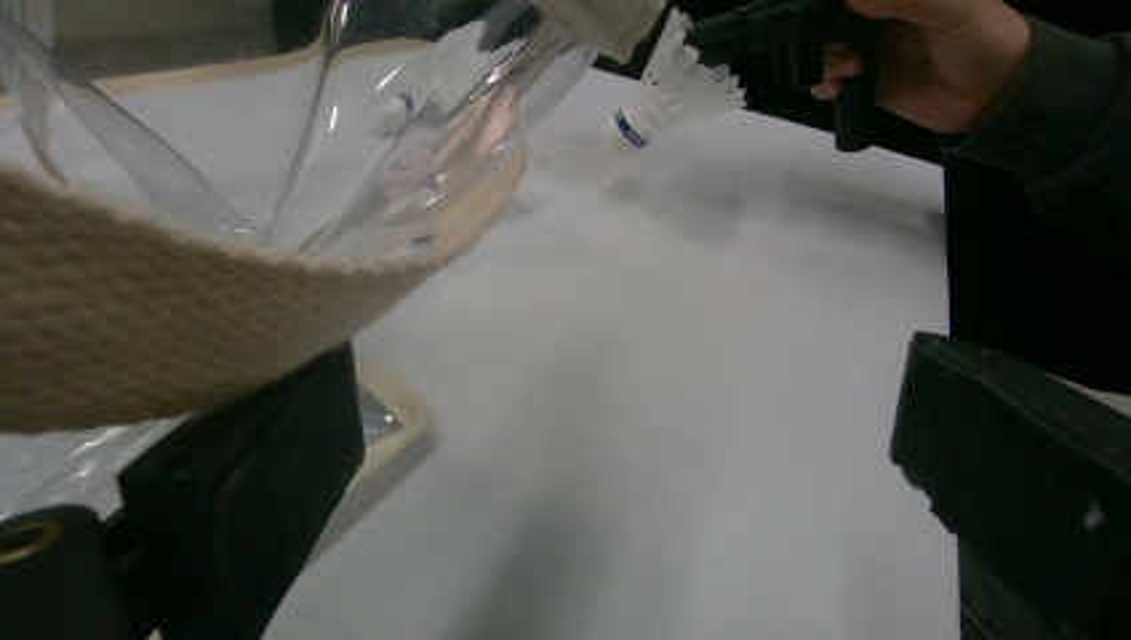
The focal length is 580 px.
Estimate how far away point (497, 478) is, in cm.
18.0
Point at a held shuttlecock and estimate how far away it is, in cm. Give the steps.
Location: (673, 86)
Opposite edges: (643, 70), (717, 111)
Size in pixels = sqrt((717 - 643)^2 + (111 - 70)^2) = 85 px
Actual size ≈ 5.0 cm
Depth = focal length * actual size / size in pixels = 580 * 5.0 / 85 = 34.1 cm
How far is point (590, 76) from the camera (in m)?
0.565
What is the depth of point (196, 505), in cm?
5.2
